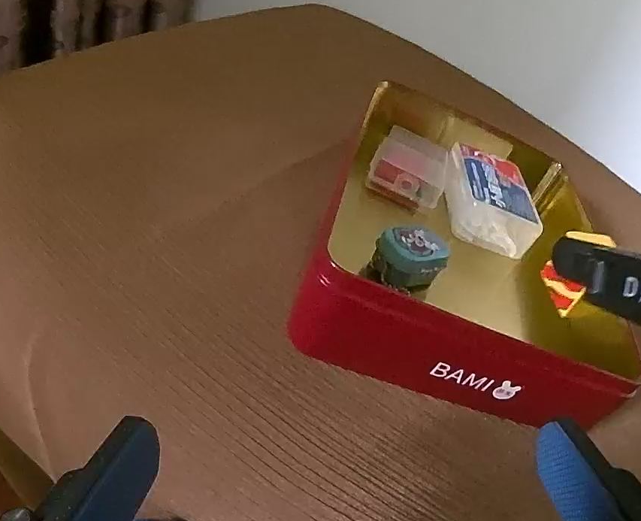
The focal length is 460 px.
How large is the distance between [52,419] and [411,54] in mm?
615

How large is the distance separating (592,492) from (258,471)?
13.9 centimetres

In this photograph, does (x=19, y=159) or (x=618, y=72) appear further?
(x=618, y=72)

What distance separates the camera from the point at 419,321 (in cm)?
18.5

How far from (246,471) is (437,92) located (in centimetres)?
48.6

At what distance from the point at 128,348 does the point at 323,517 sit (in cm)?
11.4

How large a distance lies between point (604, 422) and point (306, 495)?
0.657 feet

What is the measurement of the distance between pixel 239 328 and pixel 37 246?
0.122m

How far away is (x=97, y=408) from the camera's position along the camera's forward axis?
0.175 m

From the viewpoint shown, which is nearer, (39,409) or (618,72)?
(39,409)

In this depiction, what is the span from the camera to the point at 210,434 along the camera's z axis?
0.182m

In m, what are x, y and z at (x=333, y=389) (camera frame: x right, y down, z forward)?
(0.006, 0.061, 0.214)

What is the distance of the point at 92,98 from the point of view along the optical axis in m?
0.328

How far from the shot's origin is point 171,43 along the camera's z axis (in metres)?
0.432

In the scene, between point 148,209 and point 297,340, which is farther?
point 148,209

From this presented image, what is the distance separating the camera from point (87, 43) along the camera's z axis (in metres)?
0.736

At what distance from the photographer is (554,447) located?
9.1 centimetres

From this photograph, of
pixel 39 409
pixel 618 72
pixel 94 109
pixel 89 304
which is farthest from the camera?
pixel 618 72

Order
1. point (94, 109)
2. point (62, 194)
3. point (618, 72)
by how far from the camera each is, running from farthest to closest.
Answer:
point (618, 72) > point (94, 109) > point (62, 194)

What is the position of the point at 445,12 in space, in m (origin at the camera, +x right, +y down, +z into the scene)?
(0.176, -0.365, 0.592)

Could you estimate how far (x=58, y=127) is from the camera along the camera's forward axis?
0.292 meters

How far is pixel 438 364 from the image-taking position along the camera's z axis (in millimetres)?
203

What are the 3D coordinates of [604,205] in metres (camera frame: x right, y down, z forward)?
(0.330, -0.069, 0.468)
